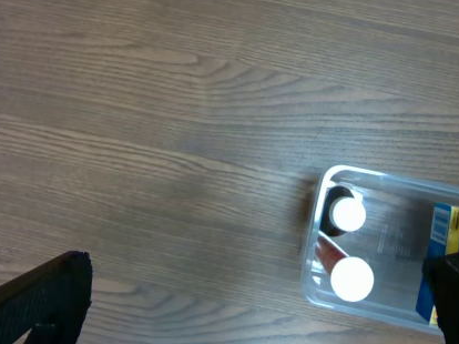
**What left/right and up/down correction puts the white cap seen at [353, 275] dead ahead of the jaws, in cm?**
7.3 cm right / 14.8 cm down

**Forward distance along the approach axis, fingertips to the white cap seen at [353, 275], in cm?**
~14.1 cm

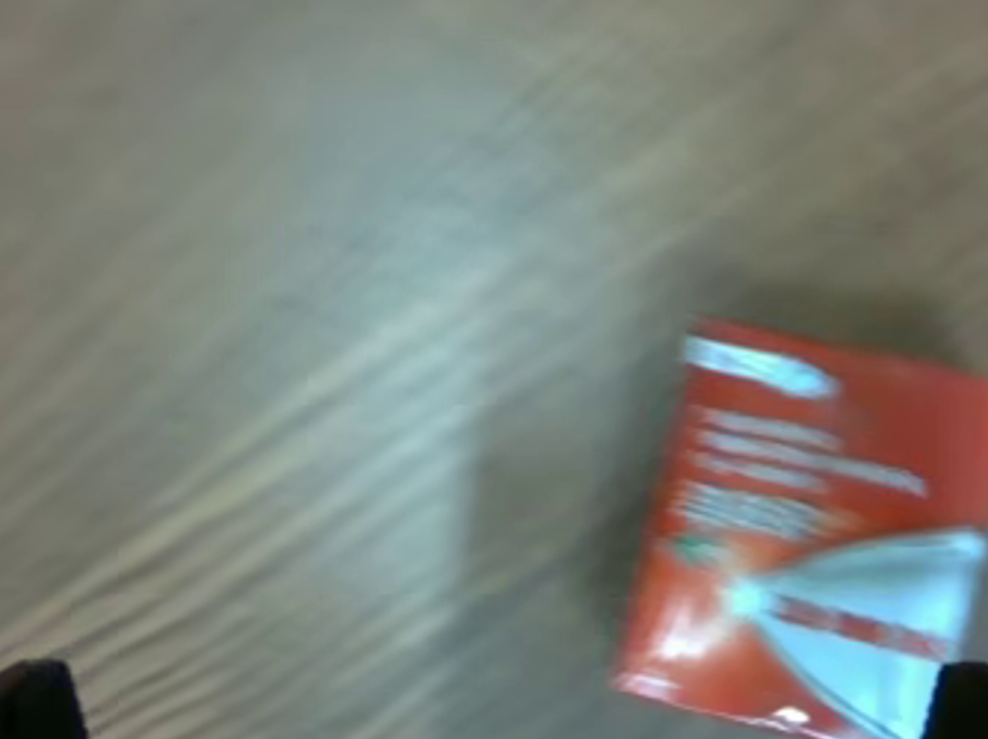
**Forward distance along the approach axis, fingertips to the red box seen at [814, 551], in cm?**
~10.1 cm

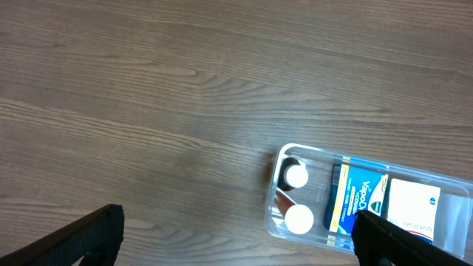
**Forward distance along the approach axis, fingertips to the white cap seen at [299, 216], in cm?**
~14.3 cm

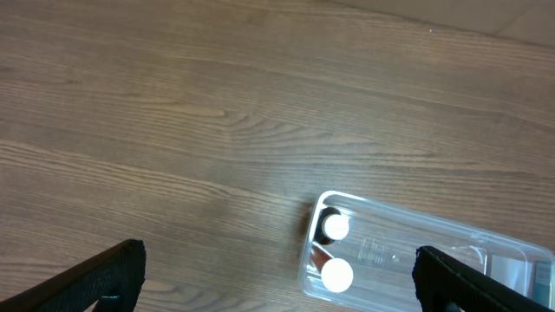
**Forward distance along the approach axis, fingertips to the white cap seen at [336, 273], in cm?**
~14.5 cm

